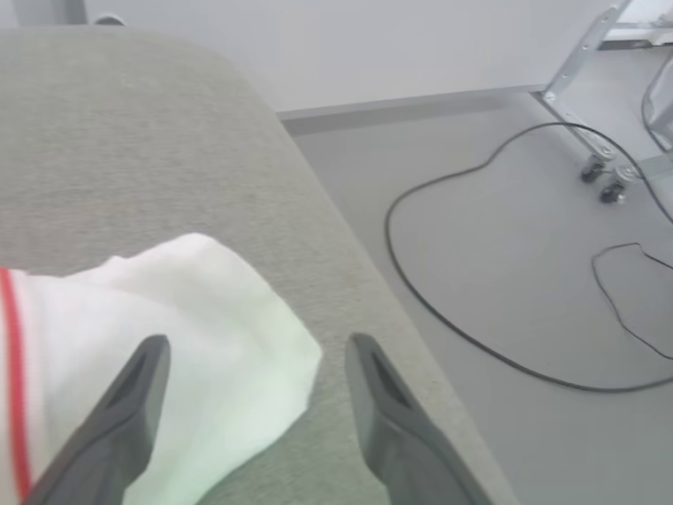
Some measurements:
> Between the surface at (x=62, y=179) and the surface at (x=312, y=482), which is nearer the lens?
the surface at (x=312, y=482)
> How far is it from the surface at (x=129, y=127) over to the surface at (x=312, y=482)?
about 22.8 cm
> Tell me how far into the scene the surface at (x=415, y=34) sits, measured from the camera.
about 78.0 cm
